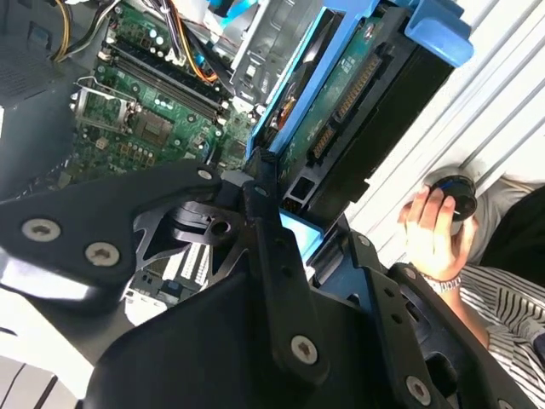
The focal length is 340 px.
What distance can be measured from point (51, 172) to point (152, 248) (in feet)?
1.423

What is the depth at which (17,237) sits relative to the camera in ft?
0.202

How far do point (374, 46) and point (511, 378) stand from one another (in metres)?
0.100

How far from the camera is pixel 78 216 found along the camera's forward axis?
0.236 feet

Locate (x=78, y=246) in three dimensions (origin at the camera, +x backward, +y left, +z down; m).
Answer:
(-0.066, 0.038, 0.009)

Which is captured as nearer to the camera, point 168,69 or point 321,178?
point 321,178

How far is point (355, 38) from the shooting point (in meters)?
0.122

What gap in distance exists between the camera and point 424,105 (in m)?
0.106

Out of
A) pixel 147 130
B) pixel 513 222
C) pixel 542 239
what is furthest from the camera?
pixel 513 222

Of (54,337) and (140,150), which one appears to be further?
(140,150)

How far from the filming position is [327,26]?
155 millimetres

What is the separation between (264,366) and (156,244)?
0.055 m

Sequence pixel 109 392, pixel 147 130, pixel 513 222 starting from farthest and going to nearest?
pixel 513 222 > pixel 147 130 > pixel 109 392

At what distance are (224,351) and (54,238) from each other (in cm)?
4.0

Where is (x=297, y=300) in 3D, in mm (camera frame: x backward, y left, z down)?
(-75, -6, 22)

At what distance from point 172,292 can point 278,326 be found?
0.373 meters

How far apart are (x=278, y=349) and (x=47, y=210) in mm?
55

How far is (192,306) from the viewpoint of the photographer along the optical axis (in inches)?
2.79

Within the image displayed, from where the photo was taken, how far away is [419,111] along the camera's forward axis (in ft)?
0.352

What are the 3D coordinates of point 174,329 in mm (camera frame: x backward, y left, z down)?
(-64, 18, 24)

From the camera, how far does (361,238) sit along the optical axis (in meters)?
0.129

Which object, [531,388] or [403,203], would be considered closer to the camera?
[403,203]

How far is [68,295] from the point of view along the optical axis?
0.062 meters
